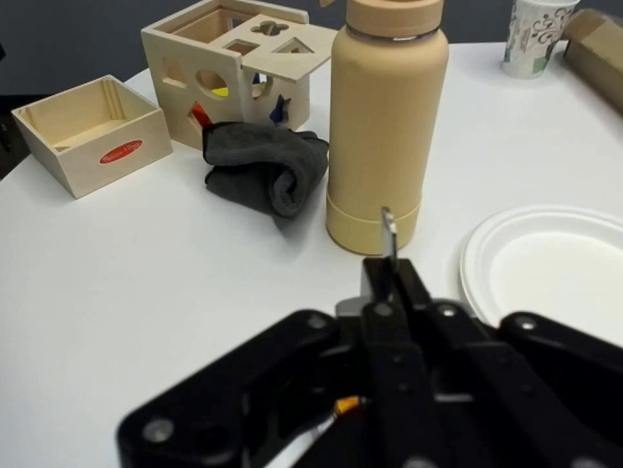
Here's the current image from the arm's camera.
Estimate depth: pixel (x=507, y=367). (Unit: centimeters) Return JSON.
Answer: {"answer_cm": 9.7}
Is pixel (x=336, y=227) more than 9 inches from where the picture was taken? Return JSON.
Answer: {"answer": true}
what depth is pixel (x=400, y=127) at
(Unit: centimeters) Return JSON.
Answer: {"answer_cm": 37.2}
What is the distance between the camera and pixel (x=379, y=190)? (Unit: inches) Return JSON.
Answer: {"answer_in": 16.4}
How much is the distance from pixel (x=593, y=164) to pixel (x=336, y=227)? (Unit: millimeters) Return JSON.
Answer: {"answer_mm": 347}
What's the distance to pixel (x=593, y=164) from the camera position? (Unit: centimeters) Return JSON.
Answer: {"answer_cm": 59.0}
